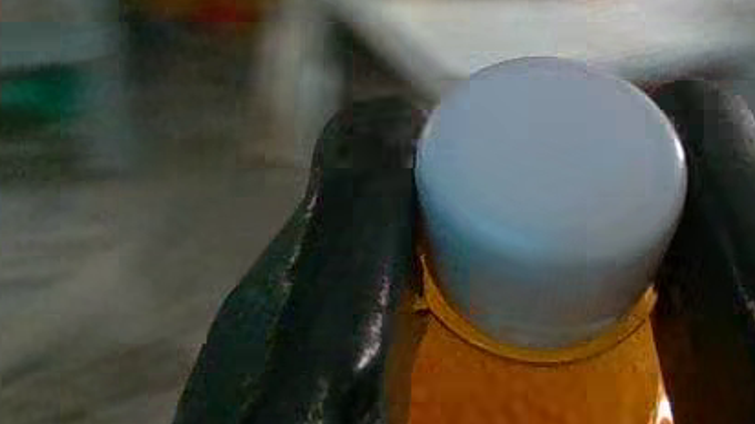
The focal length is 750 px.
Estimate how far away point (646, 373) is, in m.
0.09
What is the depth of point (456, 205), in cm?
7.3
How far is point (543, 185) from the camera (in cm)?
7.3
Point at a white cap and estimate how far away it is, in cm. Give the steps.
Location: (549, 163)
Endpoints: (486, 336), (592, 69)
Size in pixels = √((592 − 486)² + (336 − 69)²) = 287 px
Real size ≈ 3.1 cm
Distance = focal length × real size ÷ size in pixels = 750 × 3.1 ÷ 287 = 8.1 cm
